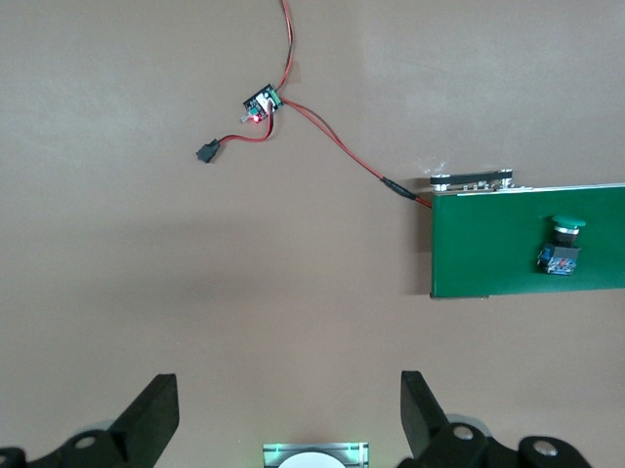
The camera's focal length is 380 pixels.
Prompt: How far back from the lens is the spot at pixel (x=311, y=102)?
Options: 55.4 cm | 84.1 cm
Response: 55.4 cm

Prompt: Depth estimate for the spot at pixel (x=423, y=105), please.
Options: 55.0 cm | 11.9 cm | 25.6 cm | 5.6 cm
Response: 55.0 cm

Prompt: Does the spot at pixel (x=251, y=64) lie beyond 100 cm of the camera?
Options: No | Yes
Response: No

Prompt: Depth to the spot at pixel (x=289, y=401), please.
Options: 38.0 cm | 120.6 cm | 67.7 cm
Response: 67.7 cm

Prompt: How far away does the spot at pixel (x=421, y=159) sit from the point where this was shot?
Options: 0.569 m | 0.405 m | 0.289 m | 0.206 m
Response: 0.569 m

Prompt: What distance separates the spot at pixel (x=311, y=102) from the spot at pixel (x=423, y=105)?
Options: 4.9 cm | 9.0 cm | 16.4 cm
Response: 16.4 cm

